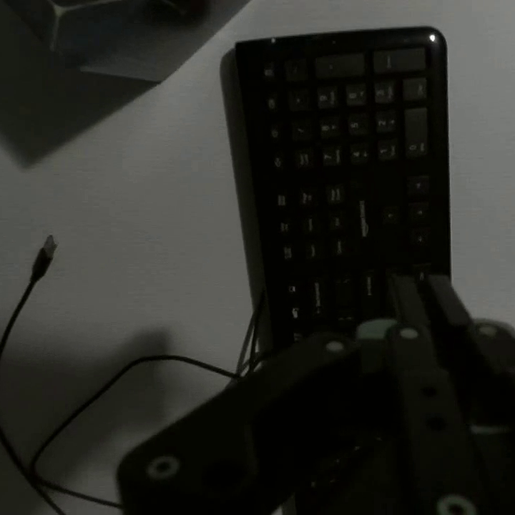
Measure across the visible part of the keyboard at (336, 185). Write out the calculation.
Physical size: about 13.6 cm
Endpoints: (255, 196), (448, 171)
Apparent size = sqrt((448 - 255)^2 + (196 - 171)^2) = 195 px
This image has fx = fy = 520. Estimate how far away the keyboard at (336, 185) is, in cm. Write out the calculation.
Distance from the camera = focal length * physical size / apparent size = 520 * 13.6 / 195 = 36.3 cm
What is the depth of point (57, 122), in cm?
37.2
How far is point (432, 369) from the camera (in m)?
0.11
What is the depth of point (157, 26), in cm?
26.7
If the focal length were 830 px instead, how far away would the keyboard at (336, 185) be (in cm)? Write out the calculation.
Distance from the camera = focal length * physical size / apparent size = 830 * 13.6 / 195 = 57.9 cm
